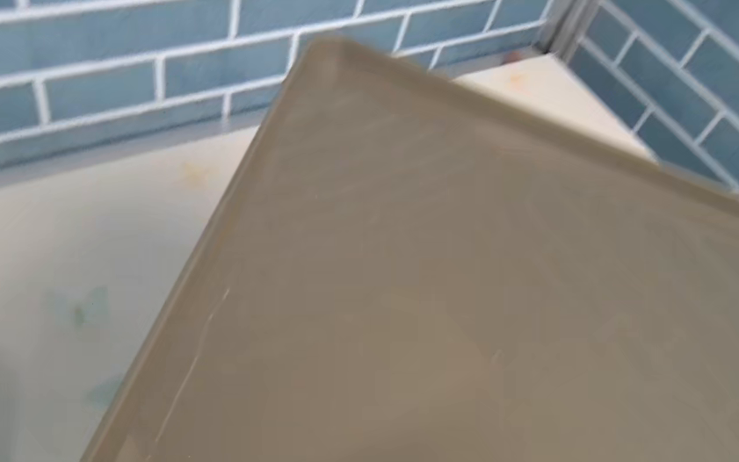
The point at (x=482, y=327) or the point at (x=713, y=176), which one's closer?
Answer:
The point at (x=482, y=327)
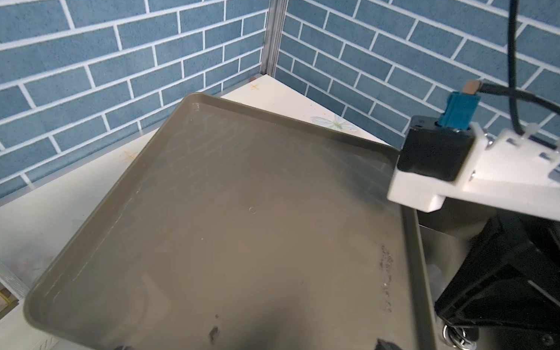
The point at (x=44, y=345) or the point at (x=380, y=302), which one's closer?
Answer:
The point at (x=380, y=302)
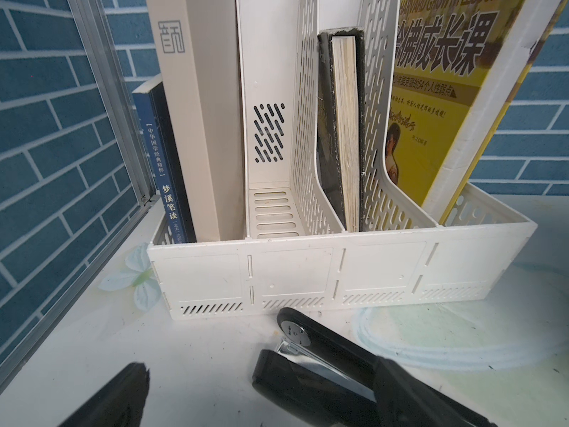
The point at (x=339, y=290) or the point at (x=457, y=187), which one's closer?
Answer:
The point at (x=339, y=290)
